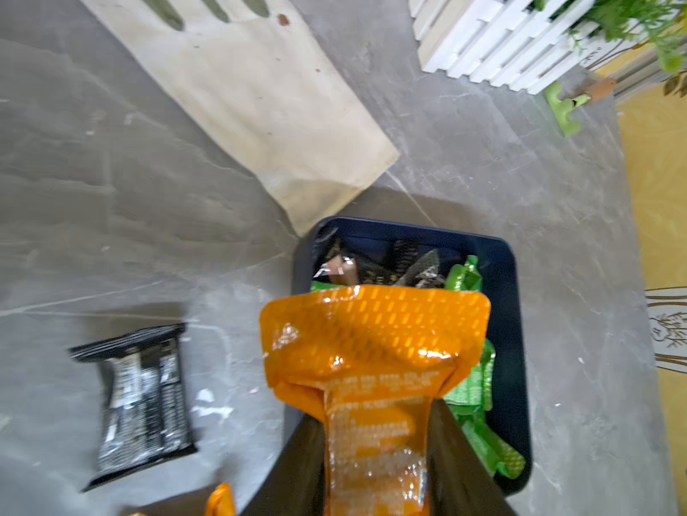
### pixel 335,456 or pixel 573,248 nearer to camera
That would be pixel 335,456.

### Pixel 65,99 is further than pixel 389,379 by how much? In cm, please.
12 cm farther.

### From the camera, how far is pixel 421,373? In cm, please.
About 8 cm from the camera.

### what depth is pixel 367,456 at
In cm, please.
8 cm, roughly.

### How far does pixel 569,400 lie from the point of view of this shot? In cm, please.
It's 32 cm away.

